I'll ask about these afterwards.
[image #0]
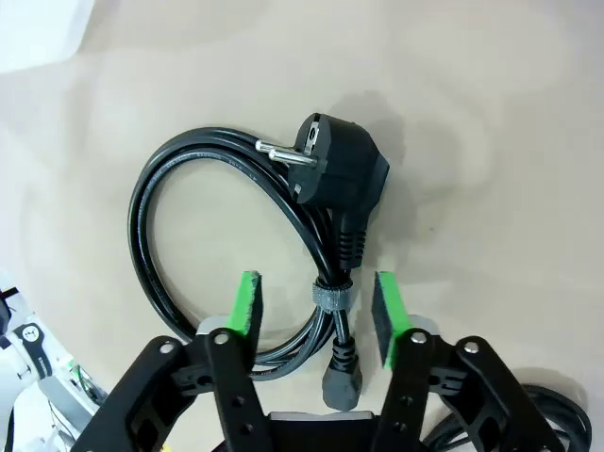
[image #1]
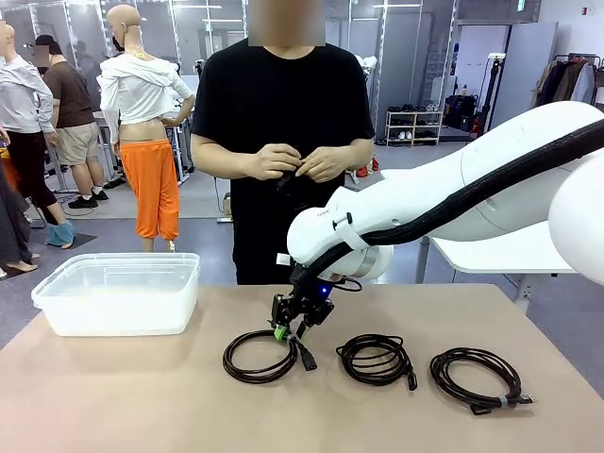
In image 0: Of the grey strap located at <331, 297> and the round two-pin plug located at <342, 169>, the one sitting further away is the grey strap.
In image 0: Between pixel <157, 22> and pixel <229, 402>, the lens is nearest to pixel <229, 402>.
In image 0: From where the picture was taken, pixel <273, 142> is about 16 centimetres away.
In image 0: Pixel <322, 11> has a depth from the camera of 13 centimetres.
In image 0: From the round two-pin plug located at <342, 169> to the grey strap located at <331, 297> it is 6 centimetres.
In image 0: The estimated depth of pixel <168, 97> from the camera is 18 centimetres.
